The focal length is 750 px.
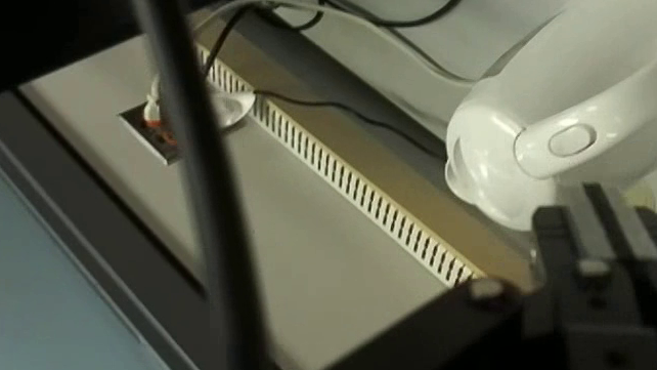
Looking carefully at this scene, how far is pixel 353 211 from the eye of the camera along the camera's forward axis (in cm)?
91.4

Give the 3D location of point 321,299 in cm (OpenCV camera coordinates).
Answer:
(-0.5, 12.5, 83.8)

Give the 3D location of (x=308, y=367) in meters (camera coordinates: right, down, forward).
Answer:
(-0.018, 0.186, 0.788)

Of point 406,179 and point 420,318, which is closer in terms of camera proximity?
point 420,318

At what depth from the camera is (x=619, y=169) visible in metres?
0.518

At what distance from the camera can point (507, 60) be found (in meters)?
0.551

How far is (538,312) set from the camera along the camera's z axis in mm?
122

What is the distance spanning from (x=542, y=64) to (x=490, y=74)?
45 millimetres

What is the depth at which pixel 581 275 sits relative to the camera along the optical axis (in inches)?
4.83

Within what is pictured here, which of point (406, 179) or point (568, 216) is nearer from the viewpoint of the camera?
point (568, 216)

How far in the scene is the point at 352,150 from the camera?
2.978 ft

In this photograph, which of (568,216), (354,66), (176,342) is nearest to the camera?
(568,216)

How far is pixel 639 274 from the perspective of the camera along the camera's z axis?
127 millimetres

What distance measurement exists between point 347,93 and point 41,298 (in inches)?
17.97

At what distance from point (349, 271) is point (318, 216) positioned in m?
0.087

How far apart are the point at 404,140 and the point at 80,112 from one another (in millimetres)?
431

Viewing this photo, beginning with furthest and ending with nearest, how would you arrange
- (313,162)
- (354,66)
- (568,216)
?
1. (354,66)
2. (313,162)
3. (568,216)

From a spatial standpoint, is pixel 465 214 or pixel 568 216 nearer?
pixel 568 216

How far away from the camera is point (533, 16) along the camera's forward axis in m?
0.734

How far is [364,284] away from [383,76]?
30.1 centimetres

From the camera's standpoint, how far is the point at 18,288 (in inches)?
40.17

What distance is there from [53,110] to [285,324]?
0.460 metres

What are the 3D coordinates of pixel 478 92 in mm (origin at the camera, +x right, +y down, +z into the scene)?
(109, -67, 536)
